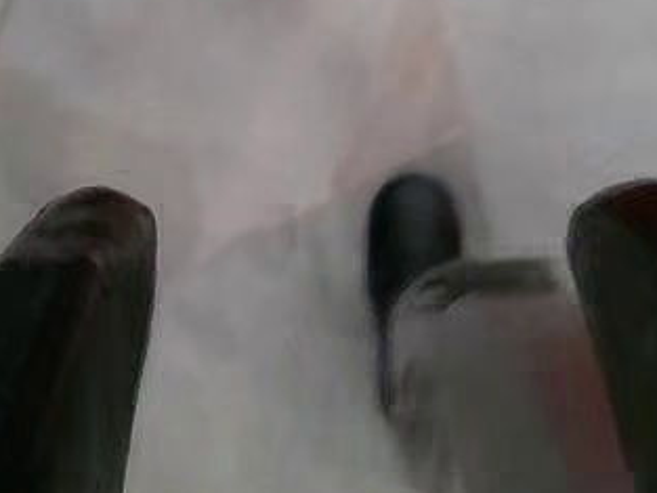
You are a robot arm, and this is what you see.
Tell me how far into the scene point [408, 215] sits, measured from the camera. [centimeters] 59.1cm
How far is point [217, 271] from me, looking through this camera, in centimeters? 63.2cm
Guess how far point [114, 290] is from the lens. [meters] 0.078m
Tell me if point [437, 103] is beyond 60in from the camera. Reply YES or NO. NO
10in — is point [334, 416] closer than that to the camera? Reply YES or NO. NO
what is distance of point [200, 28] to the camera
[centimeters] 59.6cm
